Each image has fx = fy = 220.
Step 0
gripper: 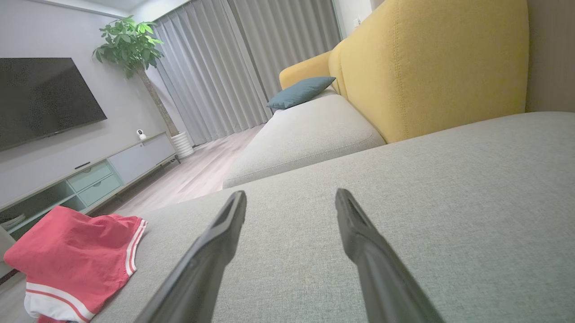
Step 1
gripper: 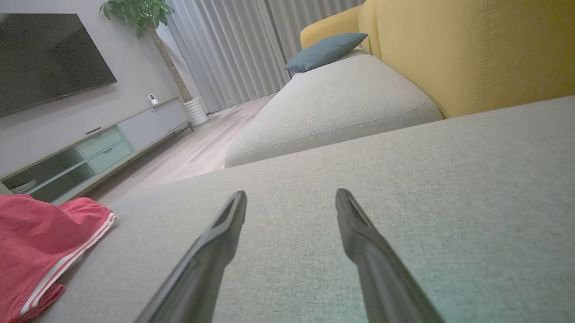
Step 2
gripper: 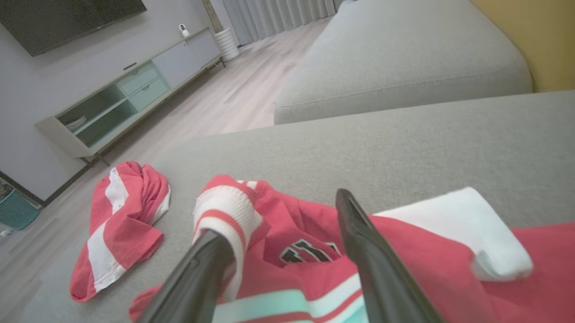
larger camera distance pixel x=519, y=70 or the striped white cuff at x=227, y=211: pixel x=519, y=70
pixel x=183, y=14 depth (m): 2.74
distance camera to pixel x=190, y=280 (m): 0.06
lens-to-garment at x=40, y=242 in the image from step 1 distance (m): 0.26
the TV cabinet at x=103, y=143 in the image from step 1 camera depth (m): 1.97
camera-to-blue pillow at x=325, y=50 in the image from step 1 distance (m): 1.44
